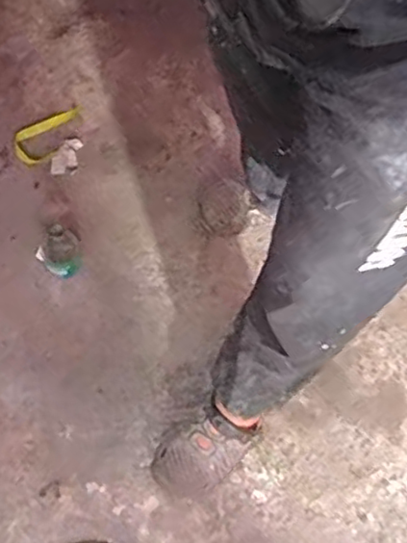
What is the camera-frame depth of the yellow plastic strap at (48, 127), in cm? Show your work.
Edges: (13, 144), (79, 115)
Physical size parallel to the image plane ≈ 14.9 cm
Apparent size = sqrt((79 - 13)^2 + (144 - 115)^2) = 72 px
Focal length ≈ 660 px
Depth = focal length * physical size / apparent size = 660 * 14.9 / 72 = 136.6 cm
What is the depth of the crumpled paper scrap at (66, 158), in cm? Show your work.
Edges: (71, 137), (62, 175)
Physical size parallel to the image plane ≈ 8.0 cm
Apparent size = sqrt((71 - 62)^2 + (175 - 137)^2) = 39 px
Depth = focal length * physical size / apparent size = 660 * 8.0 / 39 = 135.4 cm
